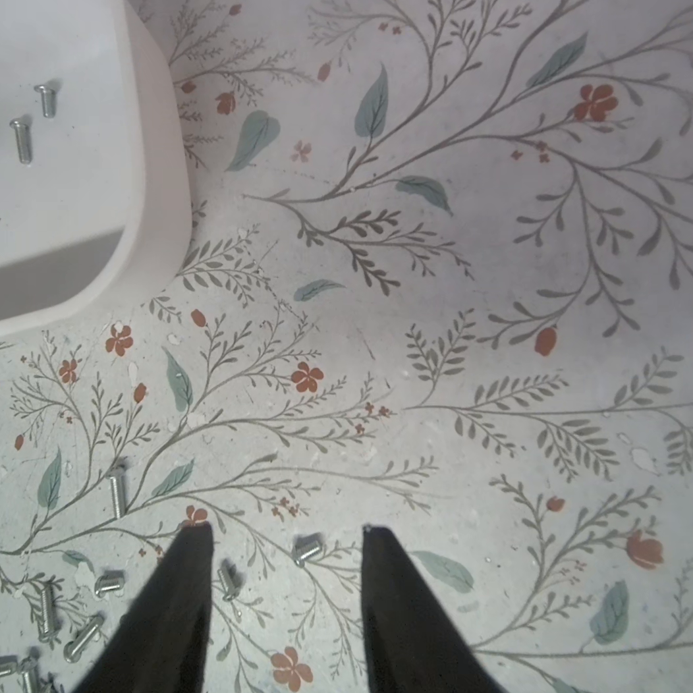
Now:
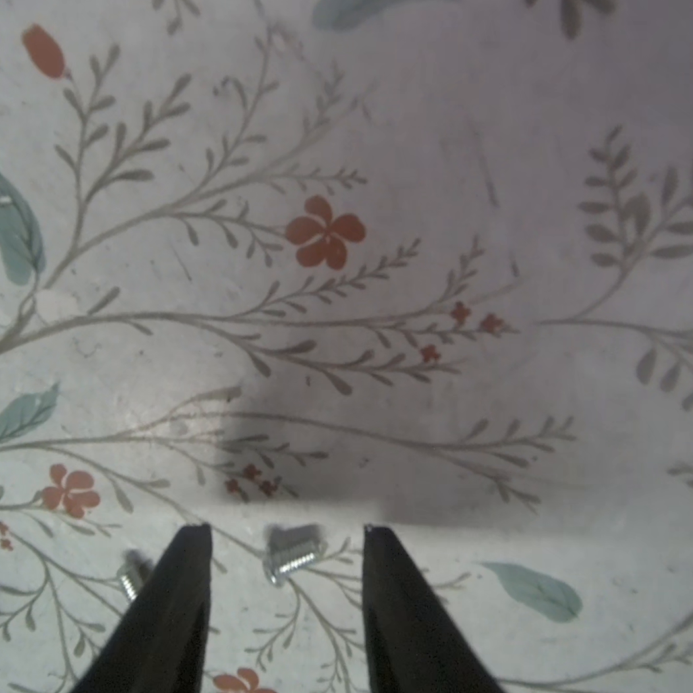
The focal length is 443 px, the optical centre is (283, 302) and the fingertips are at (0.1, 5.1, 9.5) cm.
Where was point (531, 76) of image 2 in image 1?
[375, 309]
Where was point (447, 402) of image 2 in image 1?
[372, 453]
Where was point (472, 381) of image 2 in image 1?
[381, 440]
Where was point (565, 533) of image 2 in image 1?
[449, 527]
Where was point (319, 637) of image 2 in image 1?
[329, 617]
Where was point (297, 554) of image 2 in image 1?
[310, 553]
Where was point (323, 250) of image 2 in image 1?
[307, 384]
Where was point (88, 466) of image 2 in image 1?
[205, 505]
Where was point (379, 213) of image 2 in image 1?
[327, 366]
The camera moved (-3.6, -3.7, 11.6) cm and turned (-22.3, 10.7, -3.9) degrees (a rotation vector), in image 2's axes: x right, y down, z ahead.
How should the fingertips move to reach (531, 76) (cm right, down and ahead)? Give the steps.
Match in image 1: (375, 309)
Lens distortion: small
Corrected for the turn = (375, 309) rotated by (22.3, -10.7, 3.9) degrees = (299, 134)
Shift in x = 299 - 531 = -232 px
Pixels from centre = 299 - 283 = 16 px
Depth = (focal length * move right - pixels from centre * move ahead) / shift = (443 * (-3.6) - 16 * 11.6) / (-232) = (-1594.8 - 185.6) / (-232) = -1780.4 / (-232) = 7.7 cm
Right of the camera ~ 4.3 cm
Down from the camera ~ -3.7 cm
Offset = (right, down, depth) - fingertips = (4.3, -3.7, 7.7) - (0.1, 5.1, 9.5) = (4.2, -8.8, -1.8) cm
Between the fingers? no
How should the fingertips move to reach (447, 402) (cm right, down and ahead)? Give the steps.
Match in image 1: (372, 453)
Lens distortion: small
Corrected for the turn = (372, 453) rotated by (22.3, -10.7, 3.9) degrees = (281, 276)
Shift in x = 281 - 447 = -166 px
Pixels from centre = 281 - 283 = -2 px
Depth = (focal length * move right - pixels from centre * move ahead) / shift = (443 * (-3.6) - (-2) * 11.6) / (-166) = (-1594.8 - (-23.2)) / (-166) = -1571.6 / (-166) = 9.5 cm
Right of the camera = (x - centre x) * depth / focal length = (447 - 283) * 9.5 / 443 = 3.5 cm
Down from the camera = (y - centre y) * depth / focal length = (402 - 302) * 9.5 / 443 = 2.1 cm
Offset = (right, down, depth) - fingertips = (3.5, 2.1, 9.5) - (0.1, 5.1, 9.5) = (3.4, -3.0, 0.0) cm
Between the fingers? no
